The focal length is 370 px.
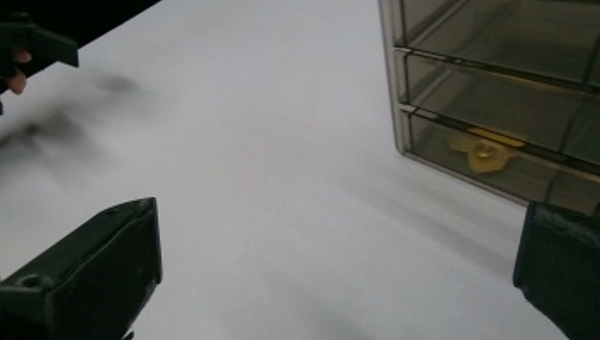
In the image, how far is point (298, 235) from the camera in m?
0.20

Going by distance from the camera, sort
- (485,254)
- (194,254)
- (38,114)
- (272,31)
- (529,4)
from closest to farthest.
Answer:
(529,4)
(485,254)
(194,254)
(272,31)
(38,114)

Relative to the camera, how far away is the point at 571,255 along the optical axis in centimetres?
7.2

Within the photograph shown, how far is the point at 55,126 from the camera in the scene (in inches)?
15.10

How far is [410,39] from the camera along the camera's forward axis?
166mm

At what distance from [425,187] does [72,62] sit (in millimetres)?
334

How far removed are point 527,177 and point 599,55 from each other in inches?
2.55

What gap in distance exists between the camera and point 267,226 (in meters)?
0.21

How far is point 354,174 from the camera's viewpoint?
22.2 centimetres

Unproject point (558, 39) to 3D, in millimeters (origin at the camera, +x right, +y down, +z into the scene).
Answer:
(85, -43, 123)

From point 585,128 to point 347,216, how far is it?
0.365 feet

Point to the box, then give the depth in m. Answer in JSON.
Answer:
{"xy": [532, 80], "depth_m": 0.137}

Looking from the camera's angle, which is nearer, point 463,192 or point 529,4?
point 529,4

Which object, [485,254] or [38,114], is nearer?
[485,254]

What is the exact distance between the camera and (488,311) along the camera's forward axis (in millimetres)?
151

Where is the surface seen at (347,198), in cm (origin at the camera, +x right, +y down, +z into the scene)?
(2.7, 1.6, 21.2)

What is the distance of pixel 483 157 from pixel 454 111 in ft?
0.09

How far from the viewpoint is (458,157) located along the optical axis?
0.632 feet
